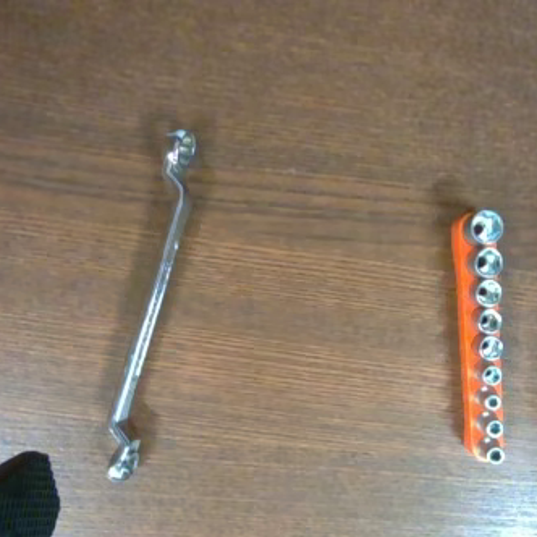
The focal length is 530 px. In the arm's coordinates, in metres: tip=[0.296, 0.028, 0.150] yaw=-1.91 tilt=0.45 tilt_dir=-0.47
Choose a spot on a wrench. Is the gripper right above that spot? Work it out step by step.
Wrench: pixel (185, 144)
Going straight down, the gripper lands at: (284, 359)
Offset right in the image ≈ -0.047 m
Offset up in the image ≈ 0.100 m
Image right, in the arm's axes = (cos(yaw), sin(yaw)) = (cos(-1.91), sin(-1.91)) = (-0.333, -0.943)
Image up, in the arm's axes = (-sin(yaw), cos(yaw)) = (0.943, -0.333)
Move = offset right × image right + offset up × image up = -0.047 × (-0.333, -0.943) + 0.100 × (0.943, -0.333) = (0.110, 0.011) m
Target = tip + move = (0.296, 0.028) + (0.110, 0.011) = (0.406, 0.039) m
Distance to move = √(0.110² + 0.011²) = 0.111 m
Lined up (within 0.02 m)? 0.111 ≥ 0.02, so no
